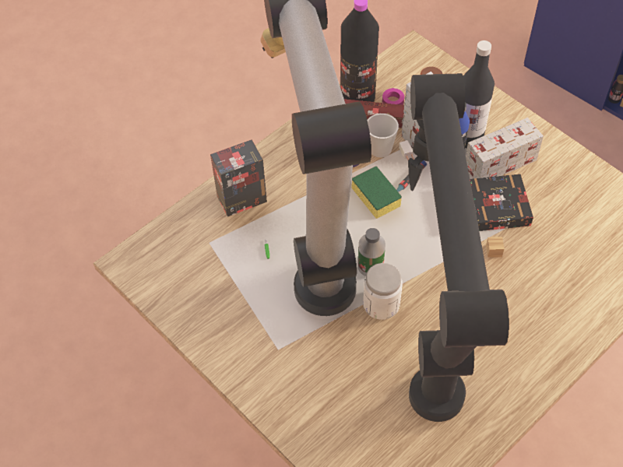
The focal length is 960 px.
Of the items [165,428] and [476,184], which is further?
[165,428]

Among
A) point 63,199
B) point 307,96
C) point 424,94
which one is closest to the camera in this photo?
point 307,96

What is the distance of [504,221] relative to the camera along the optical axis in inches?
84.17

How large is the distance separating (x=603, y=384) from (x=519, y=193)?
0.93 metres

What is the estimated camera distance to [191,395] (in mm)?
2834

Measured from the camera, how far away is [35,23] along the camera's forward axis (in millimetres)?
3726

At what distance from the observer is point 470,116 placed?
2.20 m

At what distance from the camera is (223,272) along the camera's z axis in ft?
6.93

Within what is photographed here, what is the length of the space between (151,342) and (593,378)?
1327 mm

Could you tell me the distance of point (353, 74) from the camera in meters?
2.27

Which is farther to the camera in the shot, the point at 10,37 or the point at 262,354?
the point at 10,37

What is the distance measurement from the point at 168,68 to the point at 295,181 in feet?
4.94

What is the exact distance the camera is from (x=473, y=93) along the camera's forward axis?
2141 millimetres

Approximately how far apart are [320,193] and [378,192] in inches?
20.88

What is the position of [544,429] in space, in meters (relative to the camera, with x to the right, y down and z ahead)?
(0.667, 0.560, 2.756)

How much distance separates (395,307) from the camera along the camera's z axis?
201.2 cm

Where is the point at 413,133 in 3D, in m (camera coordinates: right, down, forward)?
(0.239, -0.234, 2.252)
